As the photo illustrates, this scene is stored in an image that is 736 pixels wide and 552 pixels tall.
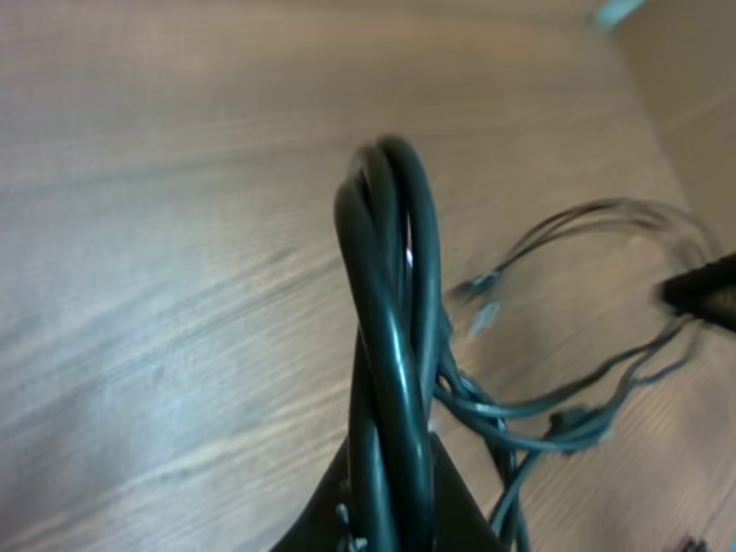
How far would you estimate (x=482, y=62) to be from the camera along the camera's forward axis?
65.3 cm

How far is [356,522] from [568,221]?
65.3cm

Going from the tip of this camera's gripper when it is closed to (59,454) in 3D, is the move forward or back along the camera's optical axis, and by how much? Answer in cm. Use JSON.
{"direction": "forward", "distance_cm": 22.2}

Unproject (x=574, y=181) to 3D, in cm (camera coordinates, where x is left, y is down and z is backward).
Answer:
(-29.1, -13.3, -68.3)

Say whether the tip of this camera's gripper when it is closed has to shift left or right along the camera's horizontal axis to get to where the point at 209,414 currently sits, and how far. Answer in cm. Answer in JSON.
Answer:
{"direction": "left", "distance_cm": 11.9}

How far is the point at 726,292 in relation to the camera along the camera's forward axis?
1.002ft

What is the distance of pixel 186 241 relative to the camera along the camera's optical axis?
0.393m

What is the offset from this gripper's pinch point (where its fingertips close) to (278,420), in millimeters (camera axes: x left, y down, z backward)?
(74, 77, -292)

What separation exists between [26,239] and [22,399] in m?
0.103

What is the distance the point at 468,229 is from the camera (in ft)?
1.804

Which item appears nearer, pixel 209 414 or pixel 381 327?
pixel 381 327

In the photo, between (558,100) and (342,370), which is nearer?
(342,370)

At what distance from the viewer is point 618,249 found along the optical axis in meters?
0.693

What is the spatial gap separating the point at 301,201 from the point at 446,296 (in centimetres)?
17.4

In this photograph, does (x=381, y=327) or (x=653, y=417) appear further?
(x=653, y=417)

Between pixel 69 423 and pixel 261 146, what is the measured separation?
26.0 centimetres

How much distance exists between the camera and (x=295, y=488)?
379 mm

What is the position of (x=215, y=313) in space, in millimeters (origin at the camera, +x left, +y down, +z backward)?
(115, 29, -388)

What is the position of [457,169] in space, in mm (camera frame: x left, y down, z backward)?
(-104, -123, -569)

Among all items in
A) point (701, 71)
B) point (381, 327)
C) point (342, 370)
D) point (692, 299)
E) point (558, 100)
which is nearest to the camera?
point (381, 327)

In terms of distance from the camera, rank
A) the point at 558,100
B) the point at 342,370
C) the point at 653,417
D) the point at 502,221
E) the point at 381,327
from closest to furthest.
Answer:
the point at 381,327 → the point at 342,370 → the point at 502,221 → the point at 653,417 → the point at 558,100

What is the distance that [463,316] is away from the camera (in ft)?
1.672

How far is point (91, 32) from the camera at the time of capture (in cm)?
40.3

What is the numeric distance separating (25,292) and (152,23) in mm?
247

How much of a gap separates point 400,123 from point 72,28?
0.992 ft

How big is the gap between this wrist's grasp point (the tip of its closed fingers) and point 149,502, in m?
0.301

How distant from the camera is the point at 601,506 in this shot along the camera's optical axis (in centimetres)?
53.2
